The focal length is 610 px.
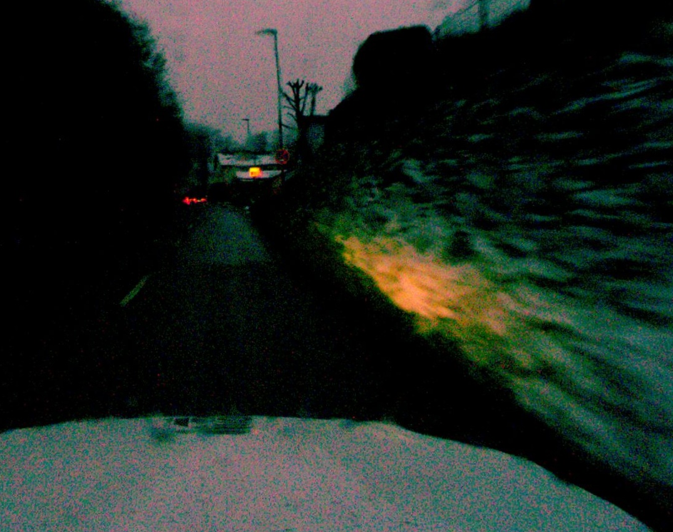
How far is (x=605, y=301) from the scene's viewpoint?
4.44 meters

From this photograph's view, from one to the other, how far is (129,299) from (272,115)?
52.2 feet

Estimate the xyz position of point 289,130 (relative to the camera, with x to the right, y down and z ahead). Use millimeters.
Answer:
(-1824, -5159, 23337)

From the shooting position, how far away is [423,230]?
24.1 feet

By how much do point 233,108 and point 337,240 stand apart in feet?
49.1

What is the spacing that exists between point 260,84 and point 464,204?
56.6 ft

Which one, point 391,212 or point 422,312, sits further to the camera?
point 391,212

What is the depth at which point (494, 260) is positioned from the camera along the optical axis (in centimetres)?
585

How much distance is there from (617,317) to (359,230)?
199 inches

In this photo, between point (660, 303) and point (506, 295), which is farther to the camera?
point (506, 295)

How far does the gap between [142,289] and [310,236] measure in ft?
11.4

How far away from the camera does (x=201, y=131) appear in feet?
125

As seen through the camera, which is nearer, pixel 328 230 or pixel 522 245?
pixel 522 245

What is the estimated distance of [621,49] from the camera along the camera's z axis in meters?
6.71

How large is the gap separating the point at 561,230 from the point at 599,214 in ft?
0.96

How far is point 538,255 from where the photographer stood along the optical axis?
216 inches

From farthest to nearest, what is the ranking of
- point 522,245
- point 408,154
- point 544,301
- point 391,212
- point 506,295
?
1. point 408,154
2. point 391,212
3. point 522,245
4. point 506,295
5. point 544,301

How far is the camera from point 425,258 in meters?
6.73

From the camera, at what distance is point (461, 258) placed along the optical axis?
20.1ft

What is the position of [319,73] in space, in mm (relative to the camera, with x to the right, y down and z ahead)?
(-631, -7227, 22919)

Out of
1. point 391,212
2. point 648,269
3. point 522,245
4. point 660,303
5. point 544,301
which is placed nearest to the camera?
point 660,303

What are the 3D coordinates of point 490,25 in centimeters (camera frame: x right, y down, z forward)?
(235, -372, 990)

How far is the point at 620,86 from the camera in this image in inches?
246
